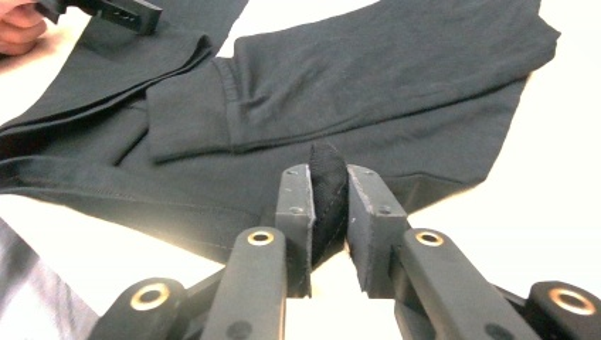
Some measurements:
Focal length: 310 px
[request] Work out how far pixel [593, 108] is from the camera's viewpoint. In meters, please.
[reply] It's about 0.18 m away.
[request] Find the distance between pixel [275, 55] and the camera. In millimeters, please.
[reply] About 221 mm.
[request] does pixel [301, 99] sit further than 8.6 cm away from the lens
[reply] Yes.
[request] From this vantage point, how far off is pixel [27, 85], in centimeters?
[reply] Maybe 23 cm.
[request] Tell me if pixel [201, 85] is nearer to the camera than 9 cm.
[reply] No.
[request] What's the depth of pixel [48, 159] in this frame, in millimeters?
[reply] The depth is 172 mm.
